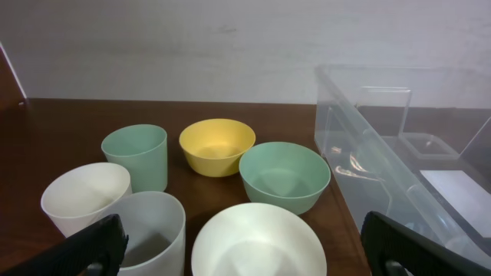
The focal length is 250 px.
Tell me: which way should the gripper move sideways to avoid the yellow bowl located at (217, 139), left or right? right
How far should the container located at (285, 172) move left/right, up/down and forward/back, in the camera's frame, to reach where the white bowl located at (256, 241) is? [centimeters] 5.0 centimetres left, 6.1 centimetres down, 11.4 centimetres back
The white bowl located at (256, 241) is fixed. To meet it, should the yellow bowl located at (217, 139) go farther from the camera or closer to the camera? Reply with one of those two words. closer
Which direction in the image, down or up, should the yellow bowl located at (217, 139) be moved toward the white bowl located at (256, 241)? down
